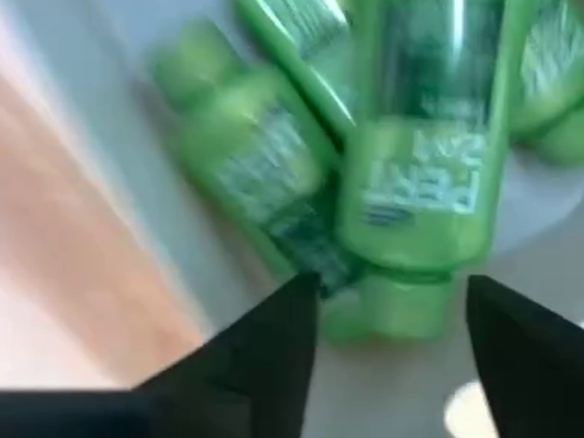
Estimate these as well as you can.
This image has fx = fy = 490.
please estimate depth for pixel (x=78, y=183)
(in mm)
156 mm
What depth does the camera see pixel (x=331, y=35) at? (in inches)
4.6 in
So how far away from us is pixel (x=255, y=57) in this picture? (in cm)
14.1 cm
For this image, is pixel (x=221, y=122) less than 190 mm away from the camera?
Yes
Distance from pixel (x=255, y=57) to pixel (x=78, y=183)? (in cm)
6.6 cm
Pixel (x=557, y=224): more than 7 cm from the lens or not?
Yes
